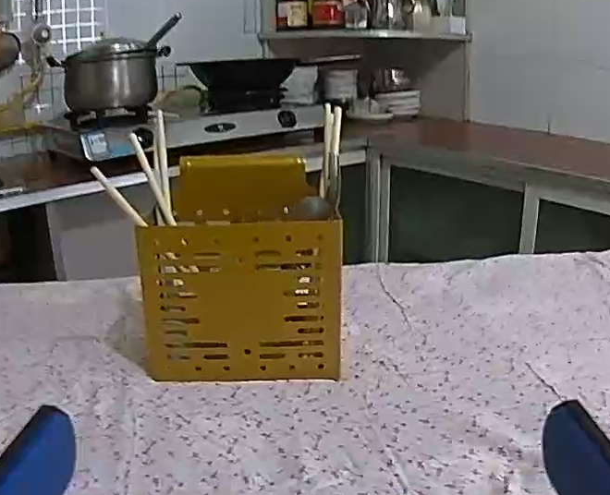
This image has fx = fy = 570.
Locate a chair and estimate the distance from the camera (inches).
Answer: I can't answer that: there isn't a chair in the photo.
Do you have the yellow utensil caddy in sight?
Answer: Yes.
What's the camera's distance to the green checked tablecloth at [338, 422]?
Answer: I'd need a view that shows the green checked tablecloth, and this one doesn't.
